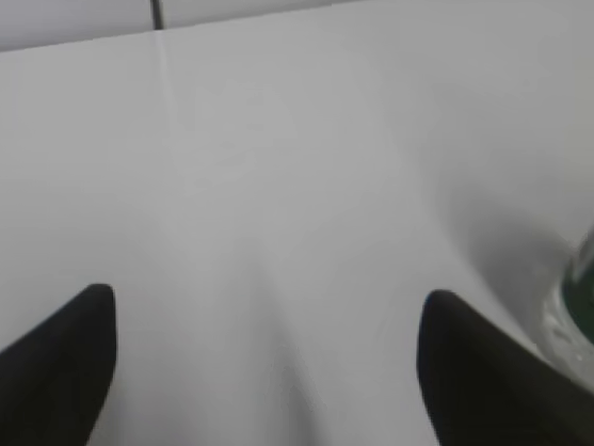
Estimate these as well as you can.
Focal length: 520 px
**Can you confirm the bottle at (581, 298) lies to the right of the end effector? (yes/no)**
yes

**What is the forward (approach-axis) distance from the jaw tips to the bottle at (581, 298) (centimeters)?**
roughly 7.6 centimetres

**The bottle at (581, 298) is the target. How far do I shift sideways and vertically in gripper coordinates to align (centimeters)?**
right by 12.2 centimetres, down by 4.8 centimetres

